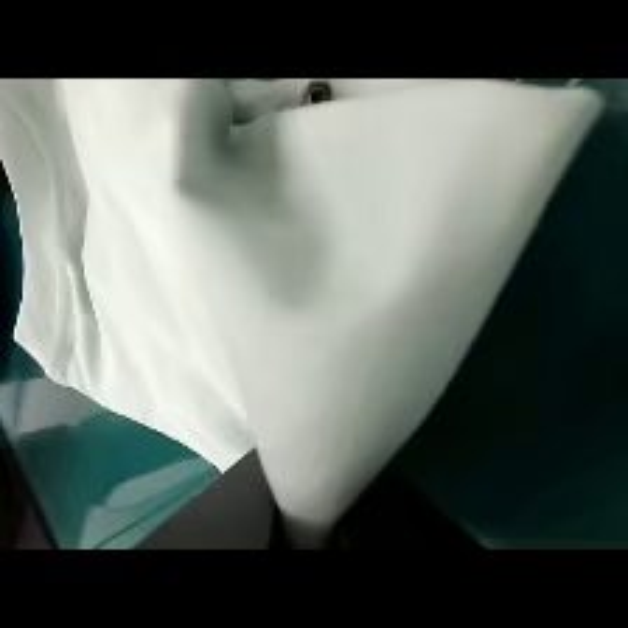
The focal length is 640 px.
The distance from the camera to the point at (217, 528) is 4 inches.
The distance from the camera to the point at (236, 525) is 4 inches.
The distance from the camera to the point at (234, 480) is 5 inches.
